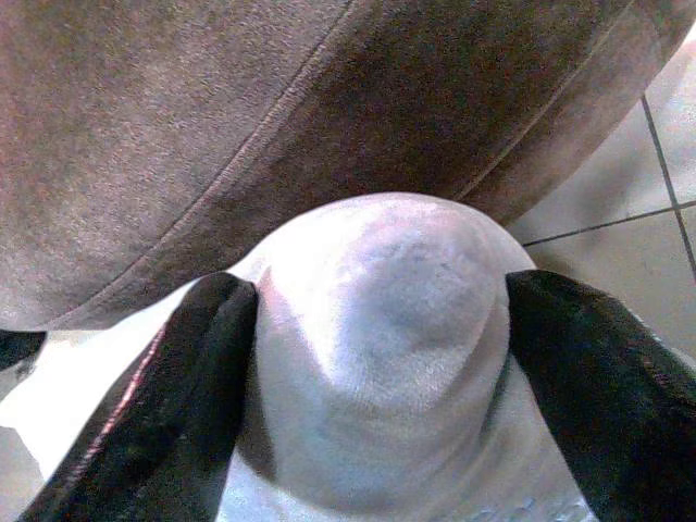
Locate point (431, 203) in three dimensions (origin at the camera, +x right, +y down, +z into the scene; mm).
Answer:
(15, -10, 81)

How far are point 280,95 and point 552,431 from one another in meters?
0.12

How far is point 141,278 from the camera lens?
19.1 cm

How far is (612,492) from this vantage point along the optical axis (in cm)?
6.9

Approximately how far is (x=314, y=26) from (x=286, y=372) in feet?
0.33

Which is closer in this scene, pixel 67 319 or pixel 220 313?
pixel 220 313

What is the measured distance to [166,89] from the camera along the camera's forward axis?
14.4 centimetres

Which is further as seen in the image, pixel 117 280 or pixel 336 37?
pixel 117 280

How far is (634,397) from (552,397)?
0.75 inches

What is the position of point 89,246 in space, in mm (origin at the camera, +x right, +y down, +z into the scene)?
(-107, -5, 180)

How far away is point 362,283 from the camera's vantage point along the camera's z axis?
0.07 meters

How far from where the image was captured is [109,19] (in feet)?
0.45

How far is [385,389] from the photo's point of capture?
0.238 ft

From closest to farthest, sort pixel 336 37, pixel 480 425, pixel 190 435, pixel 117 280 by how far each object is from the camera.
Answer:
1. pixel 190 435
2. pixel 480 425
3. pixel 336 37
4. pixel 117 280

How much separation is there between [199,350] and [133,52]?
0.383ft

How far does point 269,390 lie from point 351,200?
41 mm

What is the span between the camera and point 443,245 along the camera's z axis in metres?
0.07

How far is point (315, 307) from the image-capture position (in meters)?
0.08

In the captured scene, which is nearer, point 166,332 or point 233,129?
point 166,332

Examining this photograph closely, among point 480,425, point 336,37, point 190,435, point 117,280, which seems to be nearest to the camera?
point 190,435

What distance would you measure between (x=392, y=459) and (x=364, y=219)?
43mm

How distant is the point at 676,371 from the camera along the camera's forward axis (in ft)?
0.21

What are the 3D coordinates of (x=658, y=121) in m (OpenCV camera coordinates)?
(0.256, -0.113, 0.365)
